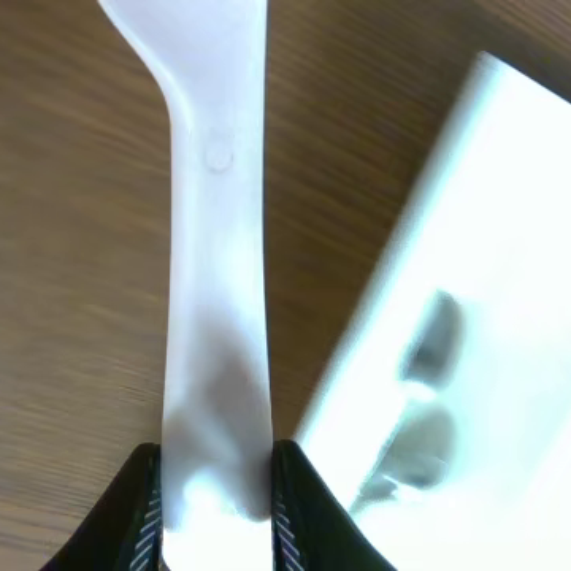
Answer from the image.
fingers -> the white plastic utensil handle @ (226, 492): lateral, vertical, depth (mm)?
right 2 mm, down 2 mm, back 4 mm
